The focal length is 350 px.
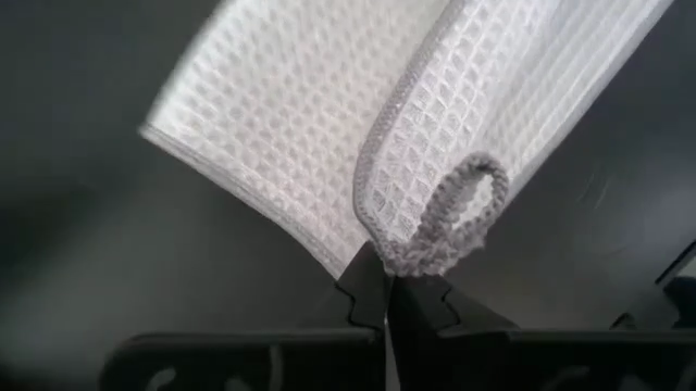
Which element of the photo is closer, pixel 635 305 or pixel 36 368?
pixel 36 368

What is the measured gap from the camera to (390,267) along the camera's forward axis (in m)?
0.086

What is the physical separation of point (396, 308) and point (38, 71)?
0.180m

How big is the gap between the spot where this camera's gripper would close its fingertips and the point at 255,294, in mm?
101

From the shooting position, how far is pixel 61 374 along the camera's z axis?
0.176 m

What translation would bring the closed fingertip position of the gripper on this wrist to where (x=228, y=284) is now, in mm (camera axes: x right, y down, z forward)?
(-73, 25, 72)

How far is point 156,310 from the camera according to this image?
7.00 inches

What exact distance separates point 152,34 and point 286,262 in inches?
4.84

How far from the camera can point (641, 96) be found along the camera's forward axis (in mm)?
193

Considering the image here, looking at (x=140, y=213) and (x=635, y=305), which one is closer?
(x=140, y=213)

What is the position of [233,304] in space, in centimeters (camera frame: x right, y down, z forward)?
(-6.2, 5.5, 18.3)

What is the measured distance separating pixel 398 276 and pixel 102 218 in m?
0.155

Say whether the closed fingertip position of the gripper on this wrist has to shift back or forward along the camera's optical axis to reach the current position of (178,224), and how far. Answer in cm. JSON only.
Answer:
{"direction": "forward", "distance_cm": 6.2}

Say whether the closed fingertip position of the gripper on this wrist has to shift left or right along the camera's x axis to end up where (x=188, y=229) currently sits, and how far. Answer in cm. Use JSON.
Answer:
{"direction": "left", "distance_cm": 9.0}

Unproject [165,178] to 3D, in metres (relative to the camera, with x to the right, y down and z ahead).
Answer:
(-0.088, -0.010, 0.167)

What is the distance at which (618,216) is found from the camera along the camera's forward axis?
0.203 m

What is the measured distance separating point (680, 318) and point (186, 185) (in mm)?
311

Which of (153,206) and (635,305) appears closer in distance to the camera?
(153,206)

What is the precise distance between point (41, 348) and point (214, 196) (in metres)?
0.115

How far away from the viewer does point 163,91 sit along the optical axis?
15.9 centimetres

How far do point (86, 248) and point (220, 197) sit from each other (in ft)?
0.223

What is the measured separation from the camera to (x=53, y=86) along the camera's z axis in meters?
0.153

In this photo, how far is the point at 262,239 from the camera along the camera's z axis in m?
0.180

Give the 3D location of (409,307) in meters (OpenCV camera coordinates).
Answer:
(0.012, 0.022, 0.072)

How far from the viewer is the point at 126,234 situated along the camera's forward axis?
0.169 m
